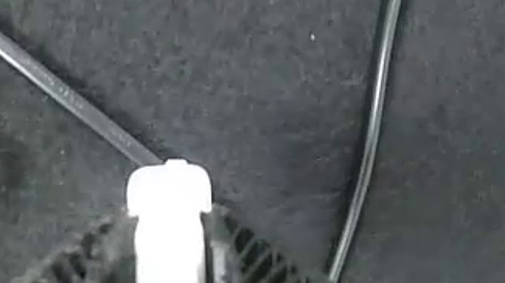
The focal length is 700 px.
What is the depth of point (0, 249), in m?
0.172
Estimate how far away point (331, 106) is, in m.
0.169
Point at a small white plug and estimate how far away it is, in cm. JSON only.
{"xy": [167, 193], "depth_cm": 12.4}
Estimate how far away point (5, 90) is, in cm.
16.6
